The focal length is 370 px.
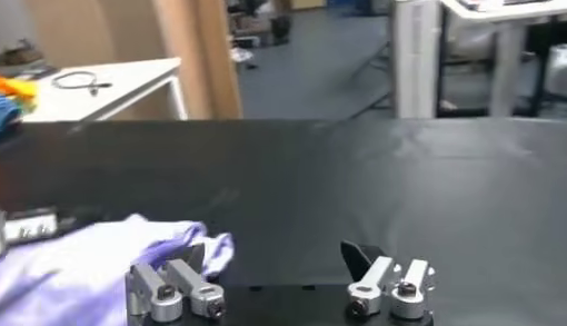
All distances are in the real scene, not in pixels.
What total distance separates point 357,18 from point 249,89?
125.88 inches

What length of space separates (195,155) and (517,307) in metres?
0.46

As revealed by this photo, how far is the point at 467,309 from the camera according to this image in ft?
0.96

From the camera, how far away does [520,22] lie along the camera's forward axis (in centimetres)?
122.5

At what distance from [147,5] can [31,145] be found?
4.800ft

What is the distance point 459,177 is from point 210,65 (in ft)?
7.23

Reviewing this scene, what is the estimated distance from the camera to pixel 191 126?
69.4 cm

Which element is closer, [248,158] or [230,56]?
[248,158]

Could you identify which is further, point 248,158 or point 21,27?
point 21,27

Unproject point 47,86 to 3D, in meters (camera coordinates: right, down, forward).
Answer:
(-0.836, -0.271, 1.229)

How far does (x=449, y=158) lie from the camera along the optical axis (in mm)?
482

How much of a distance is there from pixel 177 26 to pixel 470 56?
2.43 metres

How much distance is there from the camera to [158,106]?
2274mm

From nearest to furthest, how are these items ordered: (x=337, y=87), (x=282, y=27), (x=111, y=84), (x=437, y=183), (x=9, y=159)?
(x=437, y=183)
(x=9, y=159)
(x=111, y=84)
(x=337, y=87)
(x=282, y=27)

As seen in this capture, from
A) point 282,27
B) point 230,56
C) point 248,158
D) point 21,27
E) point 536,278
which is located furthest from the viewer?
point 282,27

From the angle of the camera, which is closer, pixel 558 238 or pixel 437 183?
pixel 558 238

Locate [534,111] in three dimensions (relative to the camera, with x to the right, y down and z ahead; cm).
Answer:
(138.8, -28.4, 212.7)

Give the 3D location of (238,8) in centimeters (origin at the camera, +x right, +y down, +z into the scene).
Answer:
(-71.0, -239.8, 564.3)

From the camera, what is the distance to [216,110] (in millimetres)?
2620

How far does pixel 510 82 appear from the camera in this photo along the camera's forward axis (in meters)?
1.33

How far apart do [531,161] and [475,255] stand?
18.8cm

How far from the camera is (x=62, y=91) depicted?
1114 mm

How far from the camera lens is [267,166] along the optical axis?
52.5 centimetres
